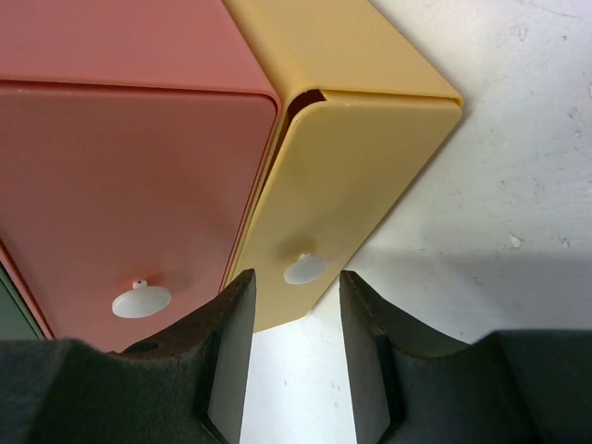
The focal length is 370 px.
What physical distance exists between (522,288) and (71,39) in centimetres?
15.1

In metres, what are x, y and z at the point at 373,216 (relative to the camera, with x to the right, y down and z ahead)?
(0.035, -0.004, 0.173)

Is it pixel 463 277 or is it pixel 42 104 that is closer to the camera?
pixel 42 104

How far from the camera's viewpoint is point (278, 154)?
0.366 ft

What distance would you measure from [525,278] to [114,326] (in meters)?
0.172

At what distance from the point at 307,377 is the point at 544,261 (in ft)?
0.684

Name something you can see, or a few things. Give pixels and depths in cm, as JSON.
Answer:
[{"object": "yellow drawer", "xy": [361, 176], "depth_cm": 13.7}]

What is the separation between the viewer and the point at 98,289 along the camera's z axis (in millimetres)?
136

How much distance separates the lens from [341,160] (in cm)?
12.4

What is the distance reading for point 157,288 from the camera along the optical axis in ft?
0.490

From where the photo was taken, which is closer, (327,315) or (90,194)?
(90,194)

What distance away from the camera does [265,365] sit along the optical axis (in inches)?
14.24

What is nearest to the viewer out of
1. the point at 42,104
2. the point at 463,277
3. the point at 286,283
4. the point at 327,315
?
the point at 42,104

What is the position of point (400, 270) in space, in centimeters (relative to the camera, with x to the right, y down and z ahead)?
(4.9, 2.3, 17.8)

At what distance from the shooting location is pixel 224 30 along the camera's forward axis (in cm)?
11.0

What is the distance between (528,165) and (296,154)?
0.252ft

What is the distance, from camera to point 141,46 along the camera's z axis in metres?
0.090

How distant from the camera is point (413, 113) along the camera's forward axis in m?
0.120
